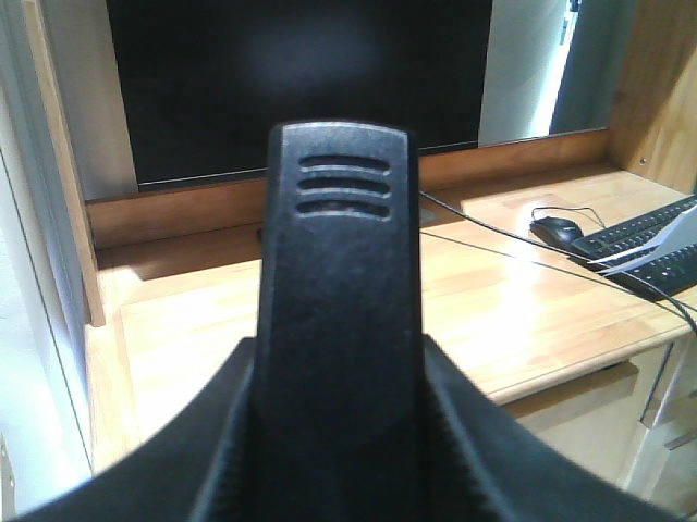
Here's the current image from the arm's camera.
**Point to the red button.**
This image doesn't seem to have a red button in it.

**Where in the image can you see the table?**
(523, 315)

